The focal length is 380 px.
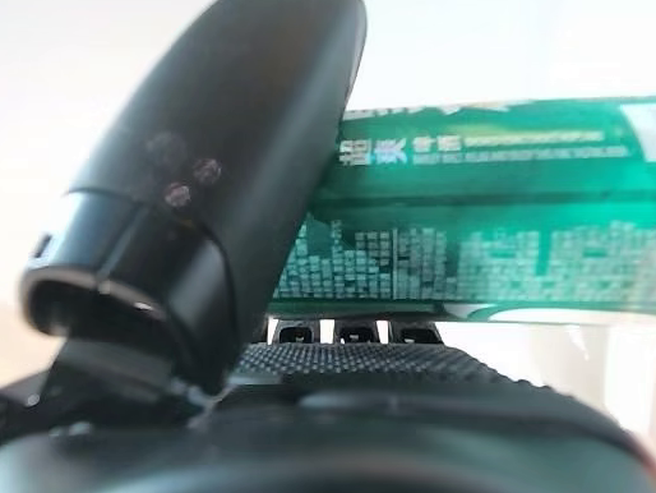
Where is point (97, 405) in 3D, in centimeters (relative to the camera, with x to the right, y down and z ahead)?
(-3.2, 2.2, 5.2)

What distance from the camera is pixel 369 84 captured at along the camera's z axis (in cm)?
27.0

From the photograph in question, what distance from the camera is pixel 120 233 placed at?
0.050 metres

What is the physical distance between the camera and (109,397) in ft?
0.170

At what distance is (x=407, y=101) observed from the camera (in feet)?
0.898

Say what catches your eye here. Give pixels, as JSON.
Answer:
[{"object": "can", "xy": [500, 226]}]

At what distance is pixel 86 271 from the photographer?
48 mm

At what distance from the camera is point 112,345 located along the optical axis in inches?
2.09

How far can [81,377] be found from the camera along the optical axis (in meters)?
0.052

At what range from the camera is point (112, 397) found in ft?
0.171
